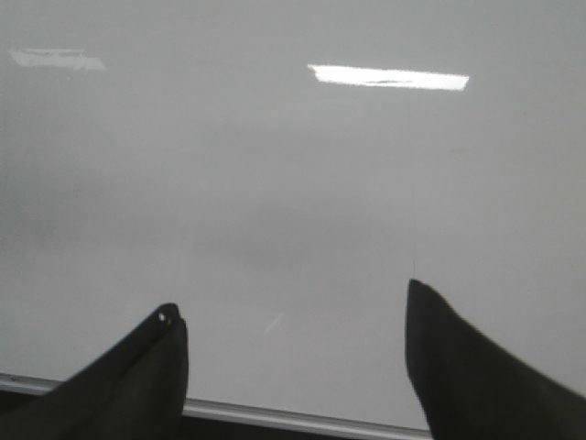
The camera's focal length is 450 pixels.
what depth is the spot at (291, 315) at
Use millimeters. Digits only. 387
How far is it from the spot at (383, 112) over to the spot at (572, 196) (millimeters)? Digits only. 156
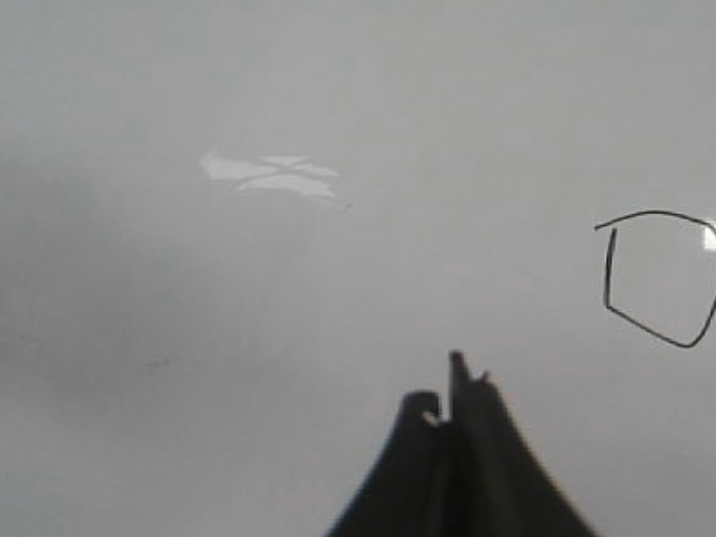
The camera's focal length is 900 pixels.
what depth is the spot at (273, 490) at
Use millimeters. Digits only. 484
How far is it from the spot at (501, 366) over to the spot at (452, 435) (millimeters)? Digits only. 341
